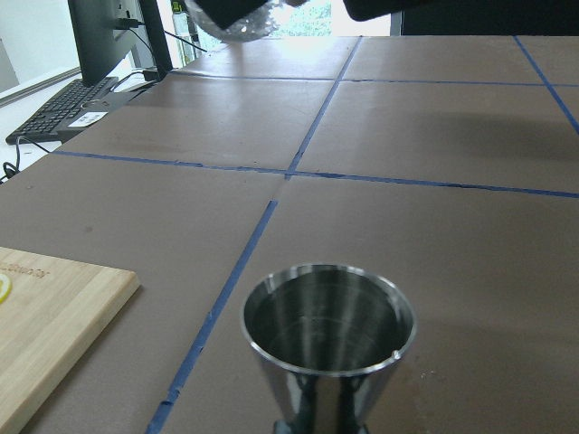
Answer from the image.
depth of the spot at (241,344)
Depth: 34.6 centimetres.
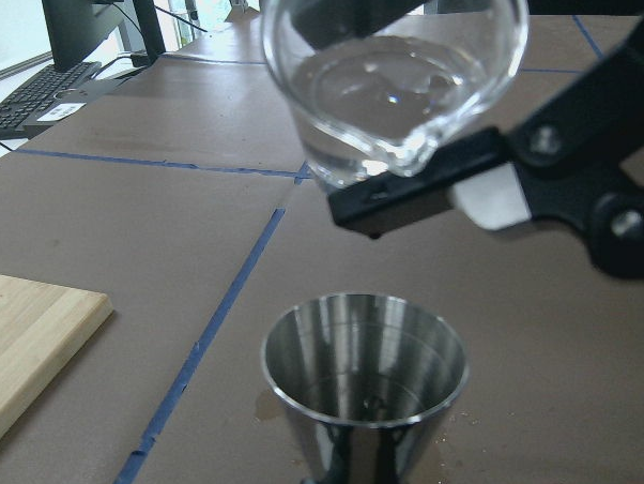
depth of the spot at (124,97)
Depth: 80.4 centimetres.
